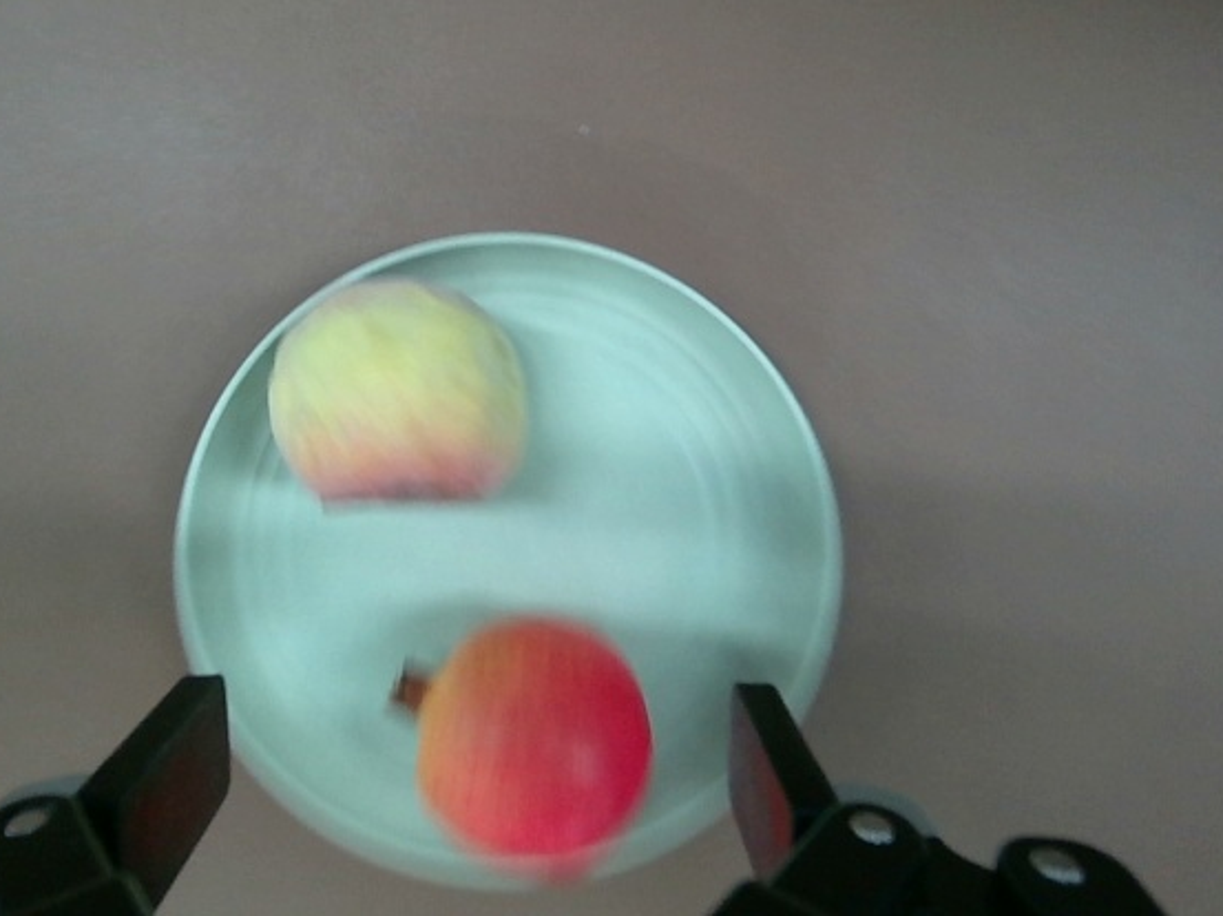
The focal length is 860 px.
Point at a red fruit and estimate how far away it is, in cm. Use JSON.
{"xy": [534, 733], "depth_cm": 24.9}
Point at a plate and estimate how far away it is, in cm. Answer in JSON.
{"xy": [715, 472], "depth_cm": 31.5}
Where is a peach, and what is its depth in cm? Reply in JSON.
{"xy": [396, 394], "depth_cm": 24.3}
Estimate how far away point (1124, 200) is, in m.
0.32
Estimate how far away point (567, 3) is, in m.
0.31
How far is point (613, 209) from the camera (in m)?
0.32
